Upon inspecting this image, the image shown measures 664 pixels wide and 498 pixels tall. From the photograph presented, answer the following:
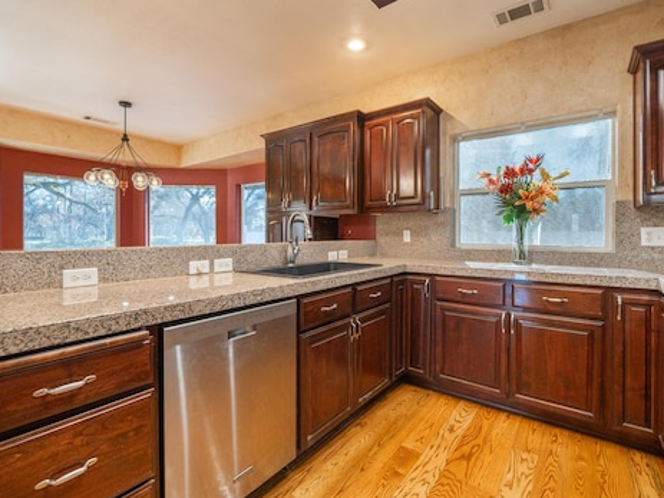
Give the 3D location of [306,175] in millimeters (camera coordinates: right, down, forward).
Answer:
(-237, -728, 3334)

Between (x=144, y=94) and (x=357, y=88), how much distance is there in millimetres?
2450

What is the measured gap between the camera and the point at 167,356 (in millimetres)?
1222

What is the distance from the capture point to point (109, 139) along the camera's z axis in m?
5.47

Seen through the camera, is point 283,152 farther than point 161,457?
Yes

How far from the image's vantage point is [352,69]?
310 cm

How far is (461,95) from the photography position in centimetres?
279

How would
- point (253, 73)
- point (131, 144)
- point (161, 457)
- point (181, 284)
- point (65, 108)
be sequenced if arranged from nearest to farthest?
point (161, 457), point (181, 284), point (253, 73), point (65, 108), point (131, 144)

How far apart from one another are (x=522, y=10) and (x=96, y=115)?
5119 millimetres

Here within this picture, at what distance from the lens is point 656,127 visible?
5.80 ft

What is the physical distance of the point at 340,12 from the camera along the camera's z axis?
2259 mm

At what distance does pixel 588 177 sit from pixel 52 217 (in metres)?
6.98

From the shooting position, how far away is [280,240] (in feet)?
11.9

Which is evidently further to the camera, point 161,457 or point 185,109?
point 185,109

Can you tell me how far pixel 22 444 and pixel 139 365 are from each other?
0.97 ft

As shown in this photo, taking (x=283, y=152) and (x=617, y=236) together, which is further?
(x=283, y=152)

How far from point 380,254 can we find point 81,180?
524 centimetres

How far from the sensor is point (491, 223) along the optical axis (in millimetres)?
2719

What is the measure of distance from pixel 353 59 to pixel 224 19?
1074mm

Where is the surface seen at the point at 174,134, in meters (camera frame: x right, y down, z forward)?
(-2.52, -1.88, 5.62)

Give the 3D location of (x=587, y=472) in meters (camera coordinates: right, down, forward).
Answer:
(1.25, 1.08, 1.63)

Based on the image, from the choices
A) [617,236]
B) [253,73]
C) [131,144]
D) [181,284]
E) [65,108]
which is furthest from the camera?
[131,144]

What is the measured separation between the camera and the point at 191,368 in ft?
4.22
